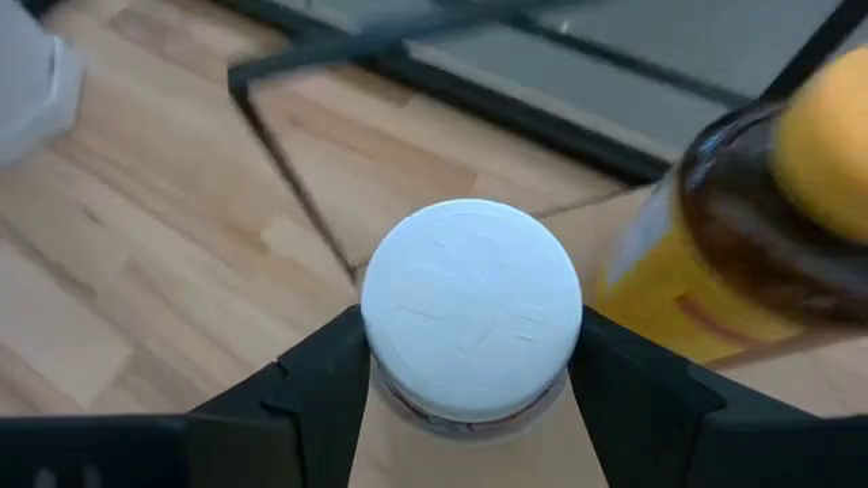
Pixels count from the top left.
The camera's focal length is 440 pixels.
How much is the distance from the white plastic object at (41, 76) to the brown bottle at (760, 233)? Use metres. My estimate is 0.446 m.
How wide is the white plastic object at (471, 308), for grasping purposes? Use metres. That'd be about 0.048 m.
